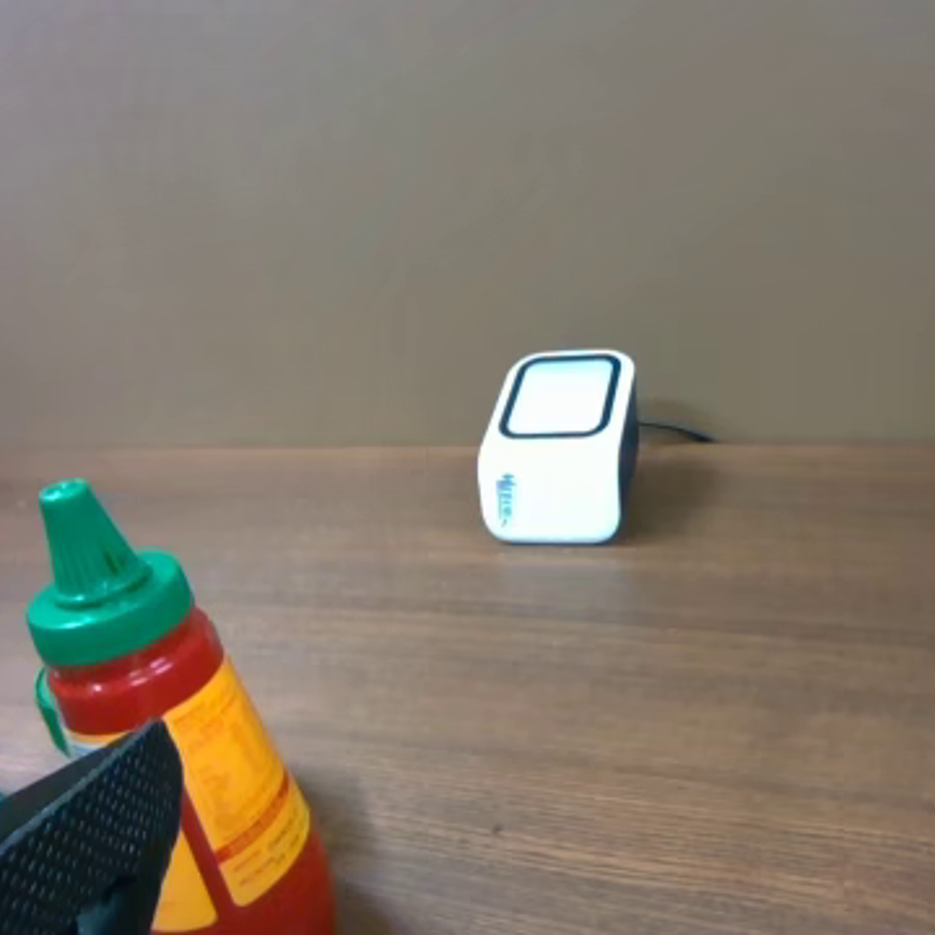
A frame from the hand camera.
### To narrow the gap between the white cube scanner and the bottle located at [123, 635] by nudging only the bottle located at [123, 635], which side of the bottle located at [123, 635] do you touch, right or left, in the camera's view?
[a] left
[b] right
a

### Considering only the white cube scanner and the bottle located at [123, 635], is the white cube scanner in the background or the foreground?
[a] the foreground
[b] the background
b

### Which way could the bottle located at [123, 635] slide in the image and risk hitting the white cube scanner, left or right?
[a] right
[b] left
a

